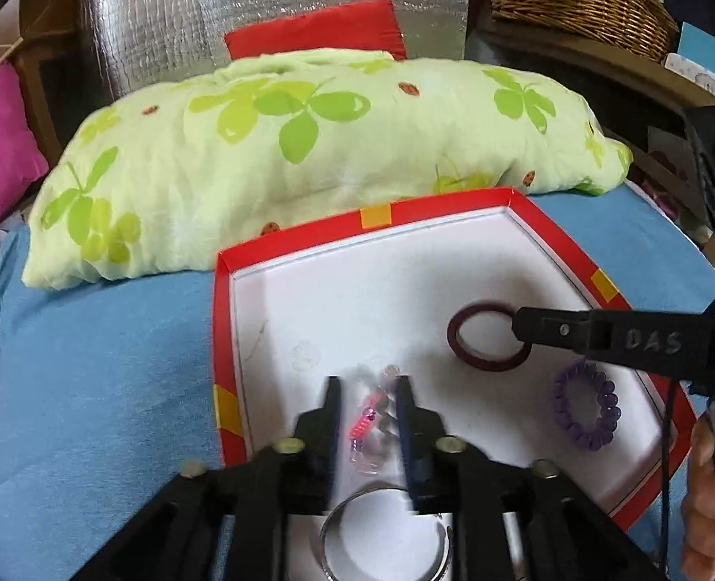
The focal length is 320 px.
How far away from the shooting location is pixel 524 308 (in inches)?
6.08

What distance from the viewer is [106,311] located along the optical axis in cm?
23.0

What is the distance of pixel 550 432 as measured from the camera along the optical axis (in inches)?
5.57

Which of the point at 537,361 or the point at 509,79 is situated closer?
the point at 537,361

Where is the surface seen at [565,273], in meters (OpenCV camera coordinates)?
(0.173, -0.016, 0.222)

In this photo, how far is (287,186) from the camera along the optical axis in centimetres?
23.6

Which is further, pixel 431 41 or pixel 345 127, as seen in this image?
pixel 431 41

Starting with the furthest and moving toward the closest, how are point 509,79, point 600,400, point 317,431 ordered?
point 509,79 > point 600,400 > point 317,431

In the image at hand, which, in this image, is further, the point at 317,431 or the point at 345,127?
the point at 345,127

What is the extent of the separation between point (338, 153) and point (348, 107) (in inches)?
1.53

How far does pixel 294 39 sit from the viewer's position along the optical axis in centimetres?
54.6

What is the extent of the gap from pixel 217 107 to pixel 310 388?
0.230 metres

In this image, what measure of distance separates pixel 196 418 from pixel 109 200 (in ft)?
0.617

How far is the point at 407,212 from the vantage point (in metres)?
0.253

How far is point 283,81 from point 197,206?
0.129 m

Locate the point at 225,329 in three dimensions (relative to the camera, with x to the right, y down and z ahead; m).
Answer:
(-0.085, 0.024, 0.189)

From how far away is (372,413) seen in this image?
15.9cm

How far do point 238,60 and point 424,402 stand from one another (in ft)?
2.568

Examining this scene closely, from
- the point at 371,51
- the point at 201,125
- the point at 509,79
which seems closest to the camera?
the point at 201,125

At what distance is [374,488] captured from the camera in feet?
0.432

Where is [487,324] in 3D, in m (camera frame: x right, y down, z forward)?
(0.085, 0.022, 0.193)

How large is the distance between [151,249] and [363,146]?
192mm

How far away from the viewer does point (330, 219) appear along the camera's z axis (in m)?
0.238
